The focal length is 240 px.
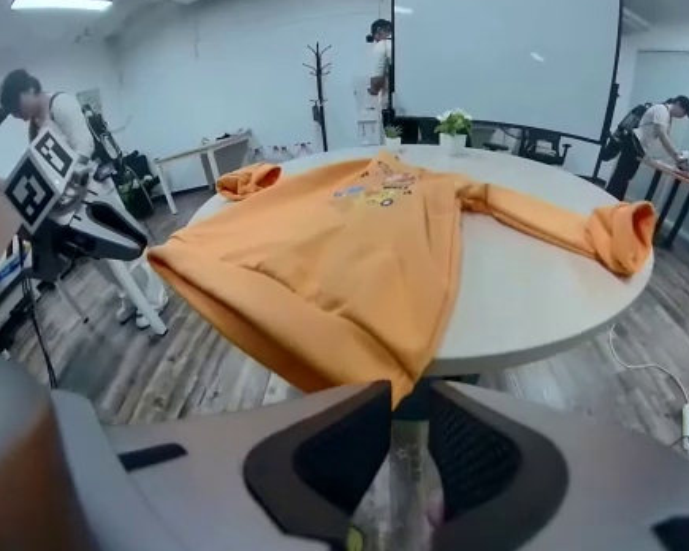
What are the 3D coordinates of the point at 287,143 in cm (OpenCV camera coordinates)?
(-84.3, -176.7, 307.8)

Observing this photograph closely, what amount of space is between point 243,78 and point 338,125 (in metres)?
1.501

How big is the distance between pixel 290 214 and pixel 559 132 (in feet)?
4.323

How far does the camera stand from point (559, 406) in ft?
1.921

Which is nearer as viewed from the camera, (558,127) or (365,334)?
(365,334)

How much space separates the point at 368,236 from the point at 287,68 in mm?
3515

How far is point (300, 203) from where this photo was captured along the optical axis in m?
0.374

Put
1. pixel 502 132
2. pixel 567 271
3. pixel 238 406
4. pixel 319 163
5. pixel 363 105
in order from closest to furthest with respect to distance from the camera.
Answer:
pixel 567 271
pixel 319 163
pixel 238 406
pixel 502 132
pixel 363 105

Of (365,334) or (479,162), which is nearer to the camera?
(365,334)

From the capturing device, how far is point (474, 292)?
18.5 centimetres

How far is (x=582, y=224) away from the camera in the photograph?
0.210 m

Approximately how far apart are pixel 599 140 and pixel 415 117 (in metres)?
1.011

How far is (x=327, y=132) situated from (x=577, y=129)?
9.318ft

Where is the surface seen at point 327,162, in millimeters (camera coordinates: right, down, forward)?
(-65, -346, 708)

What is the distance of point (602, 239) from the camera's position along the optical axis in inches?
6.64

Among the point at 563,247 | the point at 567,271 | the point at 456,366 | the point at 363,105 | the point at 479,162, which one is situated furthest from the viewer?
the point at 363,105

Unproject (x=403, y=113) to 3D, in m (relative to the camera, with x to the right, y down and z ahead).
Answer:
(0.297, -0.959, 1.208)

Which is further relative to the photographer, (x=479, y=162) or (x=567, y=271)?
(x=479, y=162)

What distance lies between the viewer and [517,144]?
217.0 cm

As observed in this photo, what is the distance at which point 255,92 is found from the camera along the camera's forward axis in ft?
9.049

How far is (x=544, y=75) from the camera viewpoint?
2.109 ft

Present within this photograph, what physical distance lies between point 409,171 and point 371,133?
2831mm

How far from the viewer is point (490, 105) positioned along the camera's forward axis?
0.896 m
